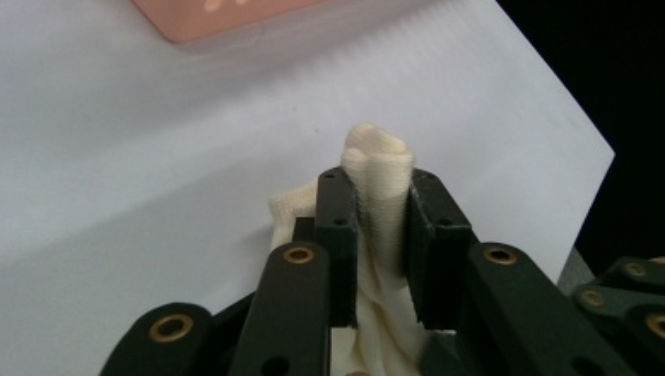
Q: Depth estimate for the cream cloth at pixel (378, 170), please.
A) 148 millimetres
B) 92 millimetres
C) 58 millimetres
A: B)
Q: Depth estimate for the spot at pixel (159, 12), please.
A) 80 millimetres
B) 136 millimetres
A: B)
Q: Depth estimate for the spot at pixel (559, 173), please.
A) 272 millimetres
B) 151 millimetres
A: A)
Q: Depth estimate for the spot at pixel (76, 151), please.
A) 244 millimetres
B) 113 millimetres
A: B)
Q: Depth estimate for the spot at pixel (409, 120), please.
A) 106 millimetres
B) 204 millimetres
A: B)
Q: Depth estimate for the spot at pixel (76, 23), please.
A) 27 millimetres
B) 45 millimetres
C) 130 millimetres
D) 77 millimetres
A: C)
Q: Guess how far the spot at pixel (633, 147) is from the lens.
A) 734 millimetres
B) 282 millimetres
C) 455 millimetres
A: C)
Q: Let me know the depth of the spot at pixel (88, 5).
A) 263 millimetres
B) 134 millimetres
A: B)
